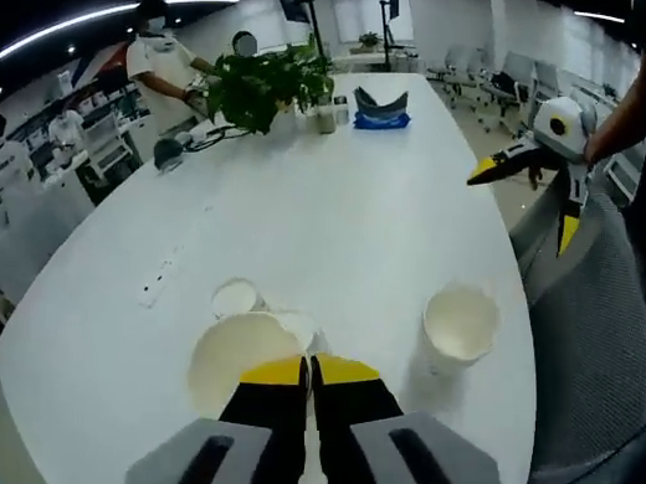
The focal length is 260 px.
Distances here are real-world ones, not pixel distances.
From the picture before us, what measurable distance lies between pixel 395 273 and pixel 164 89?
1.432 m

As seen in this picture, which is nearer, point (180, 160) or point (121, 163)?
point (180, 160)

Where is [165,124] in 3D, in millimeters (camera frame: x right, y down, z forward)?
(-906, -680, 1217)

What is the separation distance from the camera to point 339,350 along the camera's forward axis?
11.67 inches

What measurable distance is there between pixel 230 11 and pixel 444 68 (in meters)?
4.716

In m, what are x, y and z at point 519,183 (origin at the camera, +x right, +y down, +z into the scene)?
(1.745, -0.490, 1.791)

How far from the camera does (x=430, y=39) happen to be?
3.793m

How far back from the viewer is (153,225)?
0.544 metres

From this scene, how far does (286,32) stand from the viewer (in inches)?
162.67

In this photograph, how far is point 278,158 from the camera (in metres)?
0.687

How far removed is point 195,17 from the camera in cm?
391.7

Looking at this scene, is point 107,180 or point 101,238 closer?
point 101,238

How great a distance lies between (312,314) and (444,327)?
0.185 m

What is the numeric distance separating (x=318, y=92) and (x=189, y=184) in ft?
1.506

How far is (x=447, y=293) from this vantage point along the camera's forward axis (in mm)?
212

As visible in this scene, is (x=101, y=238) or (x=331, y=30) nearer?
(x=101, y=238)

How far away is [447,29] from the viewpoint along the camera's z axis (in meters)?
3.501

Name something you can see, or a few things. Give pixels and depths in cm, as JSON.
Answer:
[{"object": "counter", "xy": [324, 220], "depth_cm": 46.9}]
